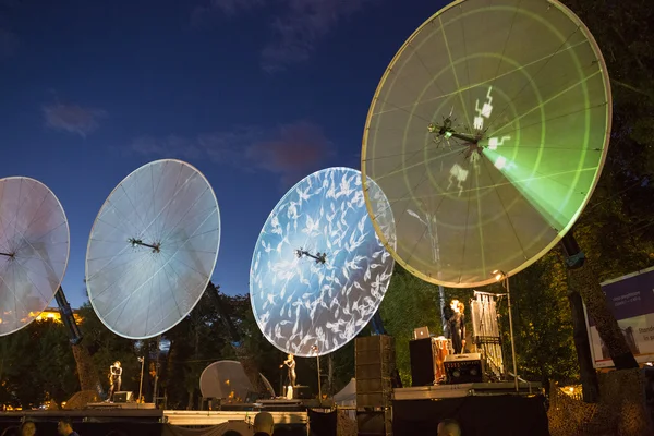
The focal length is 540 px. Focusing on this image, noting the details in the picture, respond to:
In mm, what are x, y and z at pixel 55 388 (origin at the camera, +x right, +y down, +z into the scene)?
(-24007, 15059, 47781)

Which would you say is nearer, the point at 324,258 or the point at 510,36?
the point at 510,36

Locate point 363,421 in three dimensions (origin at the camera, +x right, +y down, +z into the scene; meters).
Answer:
(0.97, 5.42, 14.42)

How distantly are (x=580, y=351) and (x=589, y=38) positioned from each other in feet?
54.0

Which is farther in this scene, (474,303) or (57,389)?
(57,389)

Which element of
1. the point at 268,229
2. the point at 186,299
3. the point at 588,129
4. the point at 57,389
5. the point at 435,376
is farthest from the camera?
the point at 57,389

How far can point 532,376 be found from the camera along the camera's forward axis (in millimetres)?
27875

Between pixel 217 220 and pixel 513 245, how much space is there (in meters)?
11.3

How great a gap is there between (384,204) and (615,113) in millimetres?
14449

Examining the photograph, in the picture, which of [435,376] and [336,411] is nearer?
[435,376]

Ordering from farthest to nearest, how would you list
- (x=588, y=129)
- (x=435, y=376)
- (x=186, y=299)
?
(x=186, y=299) > (x=435, y=376) > (x=588, y=129)

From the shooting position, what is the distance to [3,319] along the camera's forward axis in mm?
26188

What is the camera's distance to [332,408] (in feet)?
57.0

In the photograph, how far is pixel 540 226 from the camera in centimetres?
1142

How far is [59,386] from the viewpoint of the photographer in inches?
1884

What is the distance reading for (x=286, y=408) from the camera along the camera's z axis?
17266 millimetres

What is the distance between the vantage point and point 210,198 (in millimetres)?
20188

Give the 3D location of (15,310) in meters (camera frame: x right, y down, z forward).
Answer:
(-14.93, 4.42, 25.97)

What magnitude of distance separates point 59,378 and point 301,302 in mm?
34592

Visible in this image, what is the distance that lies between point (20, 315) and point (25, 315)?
456 mm

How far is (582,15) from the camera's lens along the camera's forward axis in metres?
20.1

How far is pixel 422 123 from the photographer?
14.5m

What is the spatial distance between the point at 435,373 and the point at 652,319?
14.2 m
